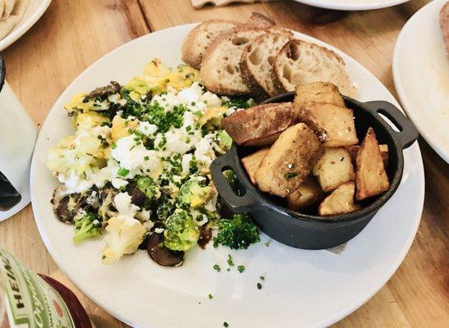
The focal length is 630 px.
Which has more distance from the camera: the bread slice with holes located at 309,67 or the cast iron pot located at 310,222?
Answer: The bread slice with holes
Which of the spot at 57,113 and the roasted potato wedge located at 259,124 is the camera farther from?
Answer: The spot at 57,113
If I'm looking through this camera, how far away is the sliced mushroom located at 74,202?
Answer: 43.2cm
Tell me the distance from the viewpoint to the cauliflower floret located at 122,230.
Answer: 40.7cm
Tell me how far into the scene the spot at 49,138 sits, measured from the camera.
Answer: 46.4cm
Is the spot at 266,281 in excess of 20cm from the lens?
Answer: Yes
how far away is the spot at 128,270 from the camera in this shot
Answer: 41.1cm
What is the Euclidean distance between the cast iron pot located at 310,222 and the bread slice with holes located at 309,67?
Answer: 15.8cm
